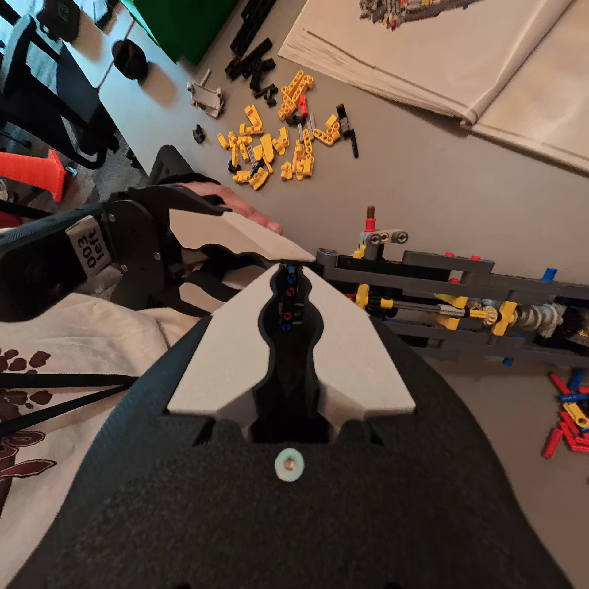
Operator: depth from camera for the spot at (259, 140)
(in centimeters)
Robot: 33.1cm
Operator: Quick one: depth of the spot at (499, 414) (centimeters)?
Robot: 20.6cm
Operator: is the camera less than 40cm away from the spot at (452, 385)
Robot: yes
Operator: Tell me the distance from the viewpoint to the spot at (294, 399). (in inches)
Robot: 10.4in
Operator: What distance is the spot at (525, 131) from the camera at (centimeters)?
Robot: 20.7cm
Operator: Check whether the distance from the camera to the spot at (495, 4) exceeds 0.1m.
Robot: yes
